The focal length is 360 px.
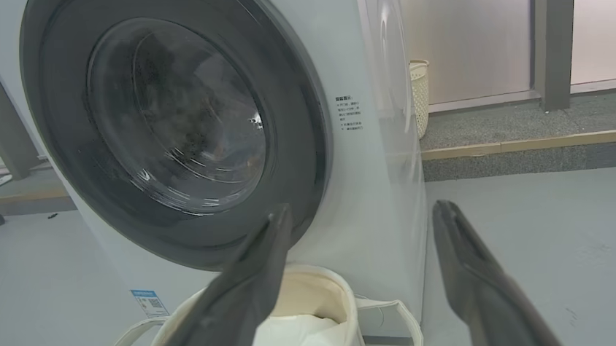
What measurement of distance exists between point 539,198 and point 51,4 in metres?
1.139

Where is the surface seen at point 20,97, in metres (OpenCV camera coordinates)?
(-0.453, -0.120, 0.624)

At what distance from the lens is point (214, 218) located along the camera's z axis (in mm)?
634

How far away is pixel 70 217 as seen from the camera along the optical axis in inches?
72.26

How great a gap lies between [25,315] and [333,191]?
1.155m

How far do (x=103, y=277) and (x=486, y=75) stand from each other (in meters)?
1.513

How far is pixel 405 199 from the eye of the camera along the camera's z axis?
0.619 m

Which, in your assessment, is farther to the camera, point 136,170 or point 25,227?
point 25,227

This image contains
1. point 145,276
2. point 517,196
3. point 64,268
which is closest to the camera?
point 145,276

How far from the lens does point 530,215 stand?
0.900 m

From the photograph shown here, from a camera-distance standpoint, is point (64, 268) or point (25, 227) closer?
point (64, 268)

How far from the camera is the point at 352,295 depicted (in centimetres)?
52.8

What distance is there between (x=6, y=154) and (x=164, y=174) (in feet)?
6.914

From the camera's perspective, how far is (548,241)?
0.805 m

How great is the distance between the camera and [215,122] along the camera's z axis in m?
0.640

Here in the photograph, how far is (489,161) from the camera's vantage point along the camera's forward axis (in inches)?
43.57

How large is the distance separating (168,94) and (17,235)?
169.2 centimetres

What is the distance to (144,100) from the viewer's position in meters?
0.647

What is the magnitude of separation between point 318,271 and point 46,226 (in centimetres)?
172.0

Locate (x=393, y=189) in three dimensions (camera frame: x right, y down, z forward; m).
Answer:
(0.126, 0.025, 0.526)

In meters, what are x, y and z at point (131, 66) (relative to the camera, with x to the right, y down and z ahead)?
(-0.280, -0.171, 0.614)

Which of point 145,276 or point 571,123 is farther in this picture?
point 571,123

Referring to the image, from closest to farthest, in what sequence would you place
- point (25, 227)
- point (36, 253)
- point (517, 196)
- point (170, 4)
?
point (170, 4)
point (517, 196)
point (36, 253)
point (25, 227)
